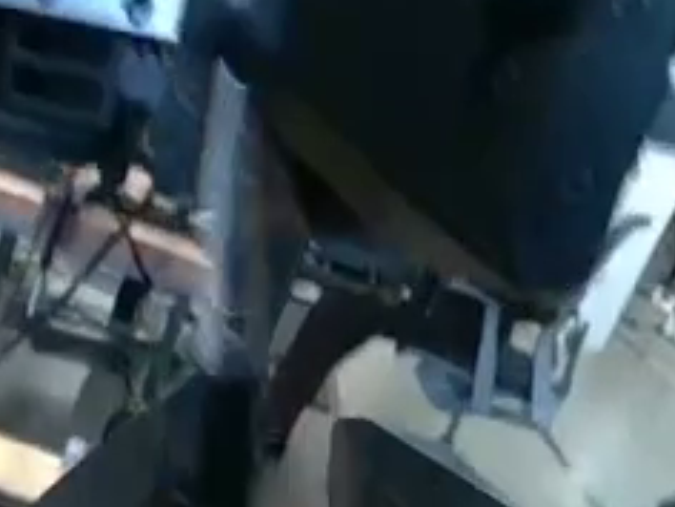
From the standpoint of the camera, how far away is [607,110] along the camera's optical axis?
13.1 cm

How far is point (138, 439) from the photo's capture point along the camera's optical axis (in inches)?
3.66

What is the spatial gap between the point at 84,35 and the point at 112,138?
2.0 centimetres

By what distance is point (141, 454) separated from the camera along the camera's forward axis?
0.292ft

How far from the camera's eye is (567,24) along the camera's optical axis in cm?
12.5

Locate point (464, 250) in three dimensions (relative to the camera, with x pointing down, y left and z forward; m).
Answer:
(0.000, -0.016, 0.123)

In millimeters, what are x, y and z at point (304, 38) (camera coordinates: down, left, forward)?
(-23, 4, 102)

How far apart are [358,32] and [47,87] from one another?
0.295 feet

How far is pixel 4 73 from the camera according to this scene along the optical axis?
174mm

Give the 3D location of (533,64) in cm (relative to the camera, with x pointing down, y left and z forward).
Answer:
(-2.4, -2.4, 12.5)

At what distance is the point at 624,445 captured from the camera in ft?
14.91

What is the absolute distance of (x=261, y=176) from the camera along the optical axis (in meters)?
0.11

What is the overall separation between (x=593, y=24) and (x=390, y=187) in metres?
0.04

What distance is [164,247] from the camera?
1609 millimetres

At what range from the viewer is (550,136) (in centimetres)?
12.9
